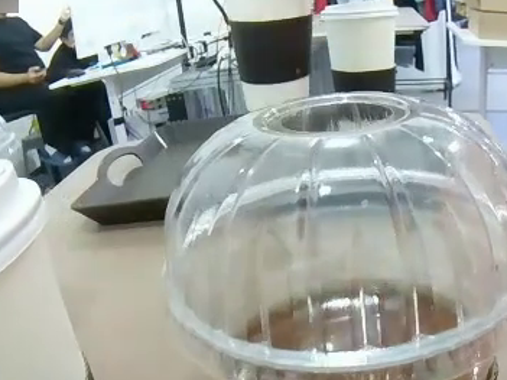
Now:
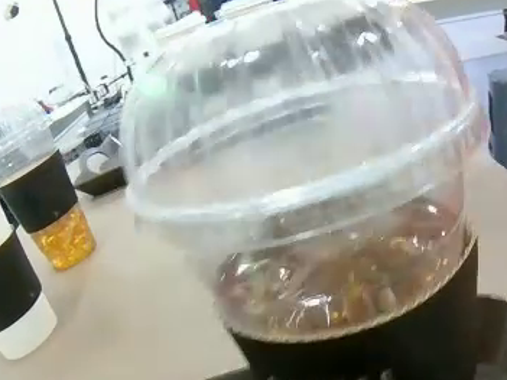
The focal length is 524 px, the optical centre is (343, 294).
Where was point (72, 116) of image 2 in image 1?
[163, 66]
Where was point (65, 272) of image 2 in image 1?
hidden
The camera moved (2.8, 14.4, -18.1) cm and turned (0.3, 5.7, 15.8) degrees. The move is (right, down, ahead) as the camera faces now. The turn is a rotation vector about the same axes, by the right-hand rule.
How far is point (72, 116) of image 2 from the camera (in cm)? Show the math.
Match in image 1: (163, 66)
Lens distortion: too large to triangulate
Depth by eye ≈ 218.6 cm
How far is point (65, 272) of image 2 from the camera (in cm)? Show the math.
Match in image 1: hidden, so can't triangulate
Depth by eye ≈ 48.9 cm
